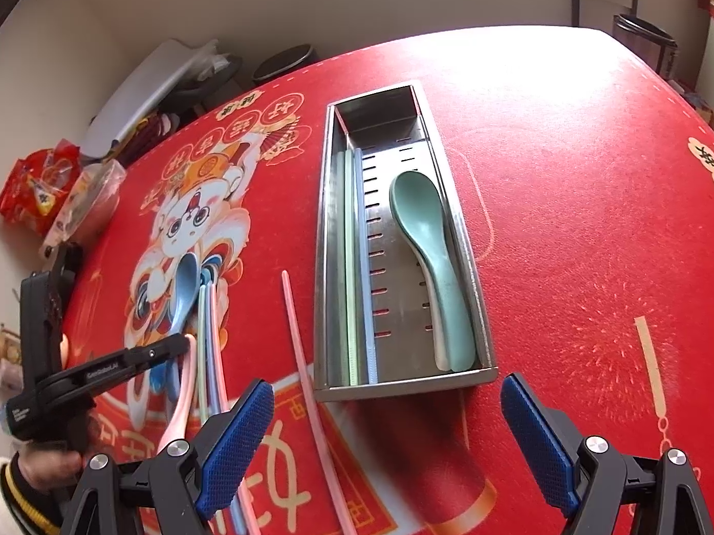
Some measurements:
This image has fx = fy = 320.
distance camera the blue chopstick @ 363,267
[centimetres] About 23 centimetres.
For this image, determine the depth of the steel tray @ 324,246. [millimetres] About 202 millimetres.
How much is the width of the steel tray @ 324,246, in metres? About 0.09 metres.
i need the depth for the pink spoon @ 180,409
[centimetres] About 22 centimetres.
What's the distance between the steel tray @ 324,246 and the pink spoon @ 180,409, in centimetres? About 19 centimetres.
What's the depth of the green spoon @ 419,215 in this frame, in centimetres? About 22 centimetres.
